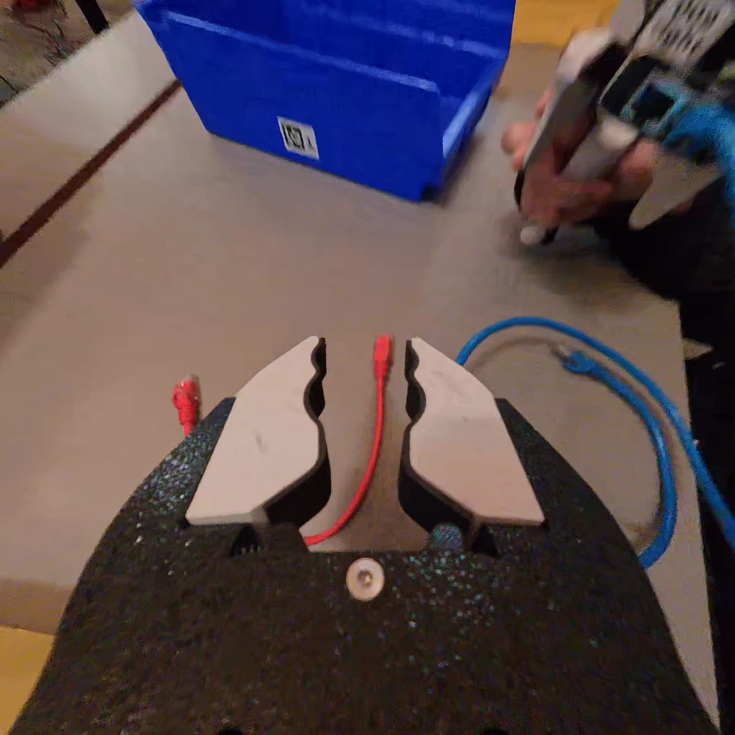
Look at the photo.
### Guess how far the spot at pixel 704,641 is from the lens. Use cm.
The spot at pixel 704,641 has a depth from the camera of 17.5 centimeters.

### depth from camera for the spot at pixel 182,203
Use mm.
Seen from the camera, the spot at pixel 182,203 lies at a depth of 311 millimeters.

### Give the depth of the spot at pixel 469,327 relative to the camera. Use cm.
Measured from the camera, the spot at pixel 469,327 is 25.7 centimeters away.

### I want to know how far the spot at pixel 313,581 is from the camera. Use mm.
In this image, the depth of the spot at pixel 313,581 is roughly 49 millimeters.

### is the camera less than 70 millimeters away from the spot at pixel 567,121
no

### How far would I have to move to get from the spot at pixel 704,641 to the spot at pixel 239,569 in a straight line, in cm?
The distance from the spot at pixel 704,641 to the spot at pixel 239,569 is 27.5 centimeters.

